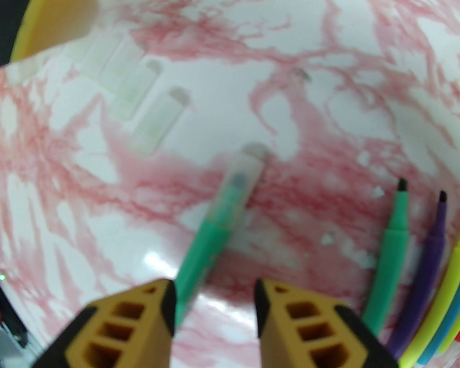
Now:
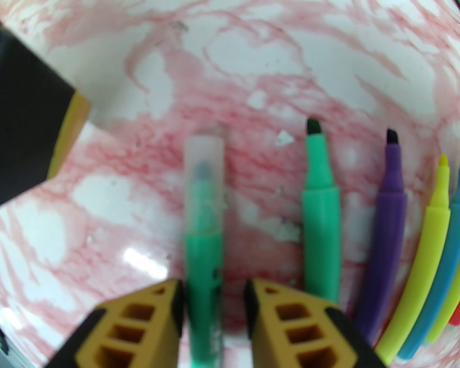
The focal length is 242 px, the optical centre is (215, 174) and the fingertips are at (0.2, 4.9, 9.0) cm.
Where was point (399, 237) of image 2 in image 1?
[436, 269]
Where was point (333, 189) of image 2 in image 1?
[405, 232]
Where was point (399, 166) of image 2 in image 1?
[444, 218]
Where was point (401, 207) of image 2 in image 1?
[440, 248]
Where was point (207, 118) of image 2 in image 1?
[326, 168]
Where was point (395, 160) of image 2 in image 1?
[442, 214]
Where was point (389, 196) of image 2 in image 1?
[434, 239]
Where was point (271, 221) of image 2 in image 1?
[360, 253]
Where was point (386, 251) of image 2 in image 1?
[427, 278]
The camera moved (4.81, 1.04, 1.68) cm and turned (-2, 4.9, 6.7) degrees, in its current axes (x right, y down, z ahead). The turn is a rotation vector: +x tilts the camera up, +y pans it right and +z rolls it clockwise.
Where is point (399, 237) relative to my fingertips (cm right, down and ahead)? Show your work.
Match in image 1: (436, 269)
Lens distortion: small
With the camera's turn undone = (436, 269) rotated by (2, -4.9, -6.7) degrees = (407, 230)
Parallax in x = 407 − 399 = 8 px, too small to triangulate
Estimated depth ≈ 7.1 cm
Right of the camera ≈ 7.4 cm
Down from the camera ≈ 2.6 cm
From the fingertips = (right, down, depth) − fingertips = (7.4, 2.6, 7.1) − (0.2, 4.9, 9.0) = (7.2, -2.3, -1.9) cm
Between the fingers? no
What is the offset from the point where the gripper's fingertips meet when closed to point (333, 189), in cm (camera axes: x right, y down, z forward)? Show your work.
Match in image 1: (405, 232)
Lens distortion: too large to triangulate
Estimated depth ≈ 7.8 cm
Right of the camera ≈ 4.2 cm
Down from the camera ≈ 0.6 cm
From the fingertips = (right, down, depth) − fingertips = (4.2, 0.6, 7.8) − (0.2, 4.9, 9.0) = (4.0, -4.3, -1.2) cm
Between the fingers? no
